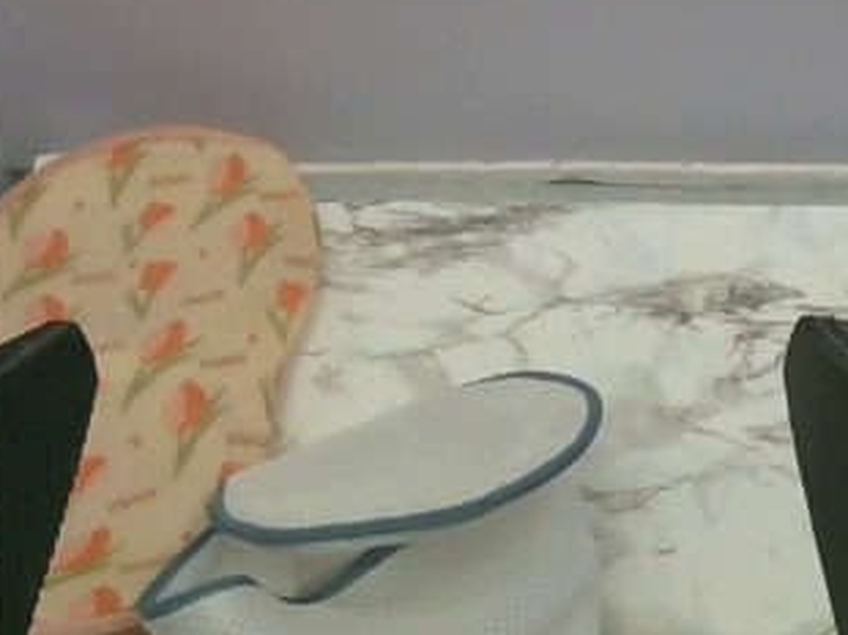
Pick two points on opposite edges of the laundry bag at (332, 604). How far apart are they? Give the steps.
True size ≈ 16.8 cm
Endpoints: (140, 604), (597, 604)
Apparent size = 597 − 140 = 457 px
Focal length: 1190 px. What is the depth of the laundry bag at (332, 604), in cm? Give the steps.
Depth = focal length × true size ÷ apparent size = 1190 × 16.8 ÷ 457 = 43.7 cm
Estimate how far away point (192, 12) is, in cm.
67.0
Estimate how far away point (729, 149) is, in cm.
71.1
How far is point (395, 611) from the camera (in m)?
0.428
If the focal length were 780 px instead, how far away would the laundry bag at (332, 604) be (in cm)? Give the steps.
Depth = focal length × true size ÷ apparent size = 780 × 16.8 ÷ 457 = 28.7 cm
